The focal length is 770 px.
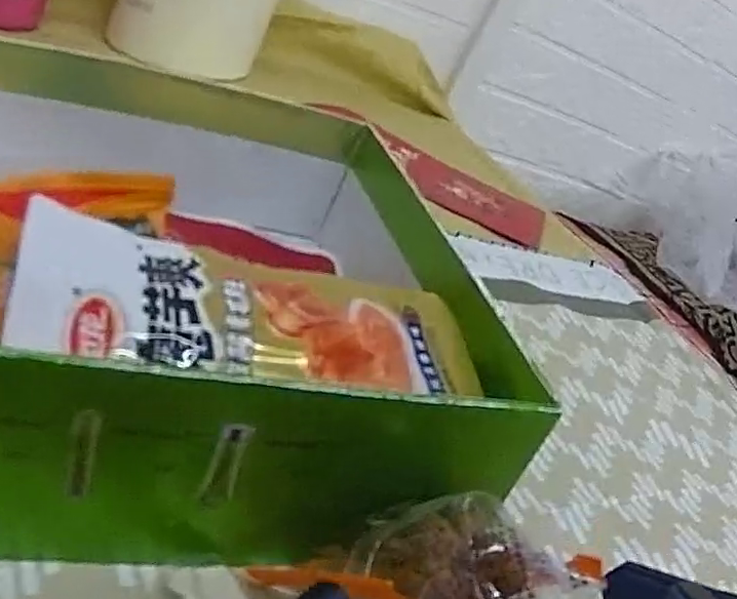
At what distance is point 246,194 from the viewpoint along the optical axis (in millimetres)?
371

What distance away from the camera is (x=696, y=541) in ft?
0.984

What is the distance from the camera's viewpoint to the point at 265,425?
0.586 ft

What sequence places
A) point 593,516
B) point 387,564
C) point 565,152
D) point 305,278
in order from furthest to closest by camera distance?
1. point 565,152
2. point 593,516
3. point 305,278
4. point 387,564

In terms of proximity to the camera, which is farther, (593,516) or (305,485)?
(593,516)

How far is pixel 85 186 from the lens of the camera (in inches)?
8.77

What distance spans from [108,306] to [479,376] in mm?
124

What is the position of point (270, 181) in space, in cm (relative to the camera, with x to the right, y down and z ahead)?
(-4.9, -5.8, 37.1)

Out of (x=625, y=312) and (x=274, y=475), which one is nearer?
(x=274, y=475)

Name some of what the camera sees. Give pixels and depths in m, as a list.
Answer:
- green box (124, 448): 0.170 m

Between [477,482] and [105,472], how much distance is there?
0.107 m

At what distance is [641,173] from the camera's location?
1.006 metres

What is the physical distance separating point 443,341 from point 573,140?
29.51 inches

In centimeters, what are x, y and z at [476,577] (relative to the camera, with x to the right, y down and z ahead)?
(2.6, 6.9, 18.1)

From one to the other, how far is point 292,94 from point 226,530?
1.588ft

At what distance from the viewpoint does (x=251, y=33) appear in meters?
0.594

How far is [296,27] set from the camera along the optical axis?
2.257 feet

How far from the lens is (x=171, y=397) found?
16.6 cm
